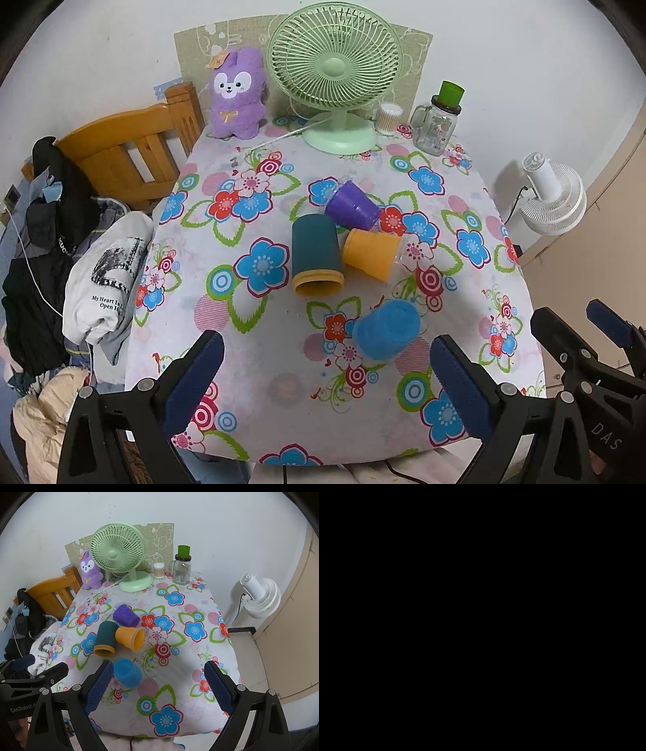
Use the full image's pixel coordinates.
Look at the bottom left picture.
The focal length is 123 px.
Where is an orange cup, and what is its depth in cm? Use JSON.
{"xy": [130, 638], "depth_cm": 32.2}
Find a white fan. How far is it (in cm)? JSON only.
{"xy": [259, 597], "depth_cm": 52.6}
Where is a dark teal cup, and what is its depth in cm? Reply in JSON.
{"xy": [105, 638], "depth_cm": 33.9}
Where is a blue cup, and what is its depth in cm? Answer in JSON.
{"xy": [127, 674], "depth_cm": 25.2}
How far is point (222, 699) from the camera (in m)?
0.071
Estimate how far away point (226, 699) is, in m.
0.066
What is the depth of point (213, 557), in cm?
55.5
